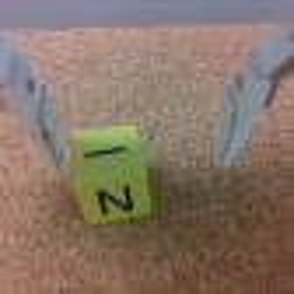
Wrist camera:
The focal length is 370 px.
Q: Tell me the width of the yellow block in the real world.
A: 0.034 metres
